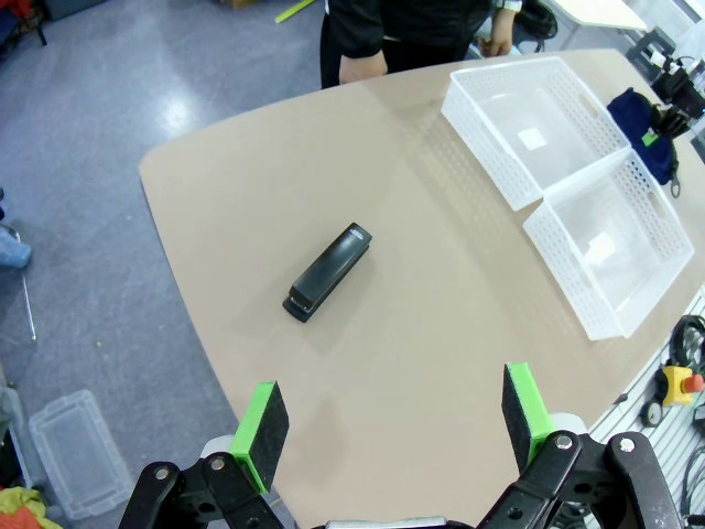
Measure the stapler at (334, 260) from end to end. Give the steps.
Actual size ≈ 11.9 cm
Edge pixels: (291, 313), (362, 228)
Apparent size = √((362 - 291)² + (313 - 228)²) = 111 px
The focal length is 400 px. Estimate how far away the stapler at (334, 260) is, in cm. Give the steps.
Depth = focal length · actual size / apparent size = 400 · 11.9 / 111 = 42.9 cm
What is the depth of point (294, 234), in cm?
46.0
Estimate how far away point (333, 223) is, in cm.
47.4
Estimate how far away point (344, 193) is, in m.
0.490
